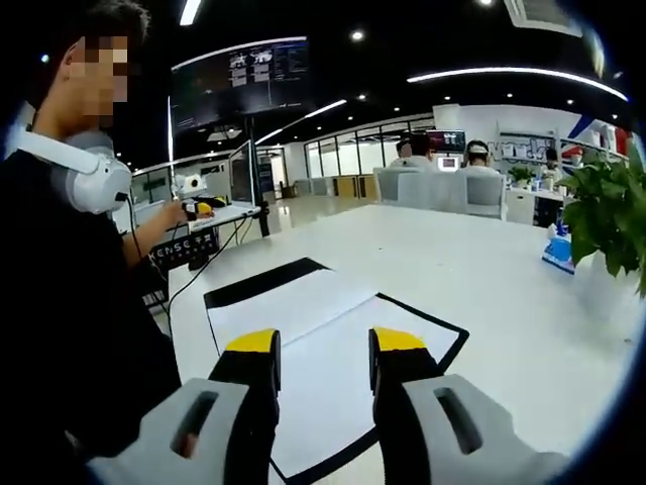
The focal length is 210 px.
Can you tell how far the spot at pixel (282,166) is from the camera? Tell me briefly. 528.0 centimetres or so.
I need to know which of the bound document at (323,338) and the spot at pixel (370,233) is farther from the camera. Tell me briefly. My answer is the spot at pixel (370,233).
Depth difference? the spot at pixel (242,86) vs. the white table at (485,293). Tell me briefly. 28.9 centimetres behind.
Which one is less deep in the scene, the spot at pixel (444,308) or the spot at pixel (355,95)? Tell me briefly. The spot at pixel (444,308) is closer.
Give the depth of the spot at pixel (188,129) relative to the camera. Tell me briefly. Depth: 63.6 centimetres.
